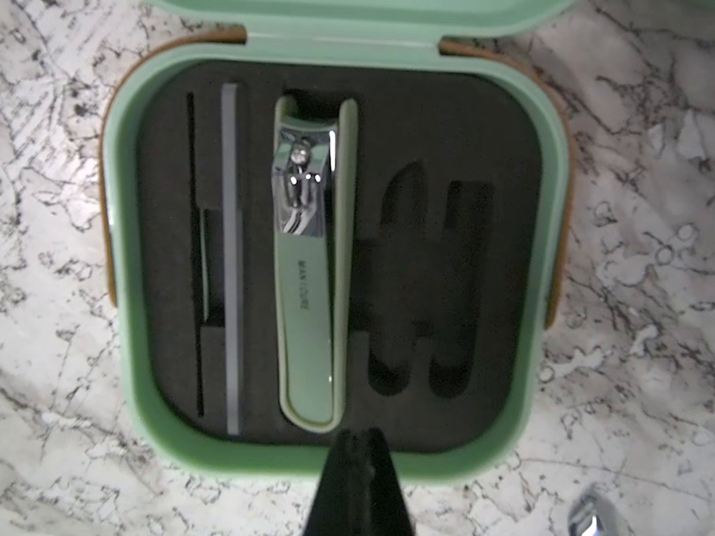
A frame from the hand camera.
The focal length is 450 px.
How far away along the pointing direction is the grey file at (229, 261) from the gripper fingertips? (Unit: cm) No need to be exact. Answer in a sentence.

The grey file at (229, 261) lies ahead of the gripper tips, along the gripper axis, by 4 cm.

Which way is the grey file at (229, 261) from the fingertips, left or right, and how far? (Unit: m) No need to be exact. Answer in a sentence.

With respect to the gripper tips, the lateral displacement of the grey file at (229, 261) is 0.03 m left.

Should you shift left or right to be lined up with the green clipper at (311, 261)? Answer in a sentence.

To line up with the green clipper at (311, 261), the gripper must shift left.

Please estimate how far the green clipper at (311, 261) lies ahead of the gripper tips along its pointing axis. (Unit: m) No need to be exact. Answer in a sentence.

The gripper's remaining advance to be level with the green clipper at (311, 261) is 0.04 m.

